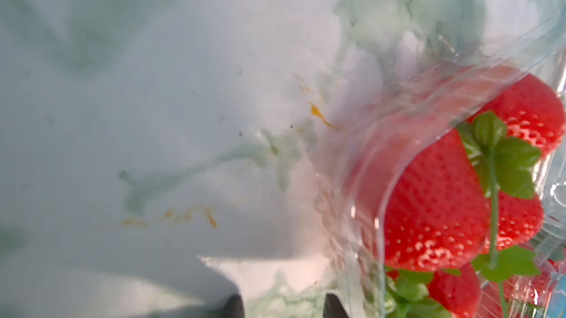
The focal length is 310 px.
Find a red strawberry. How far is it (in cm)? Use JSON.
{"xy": [527, 105], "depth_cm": 10.6}
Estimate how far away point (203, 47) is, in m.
0.065
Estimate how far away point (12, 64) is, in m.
0.049
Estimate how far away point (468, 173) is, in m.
0.096
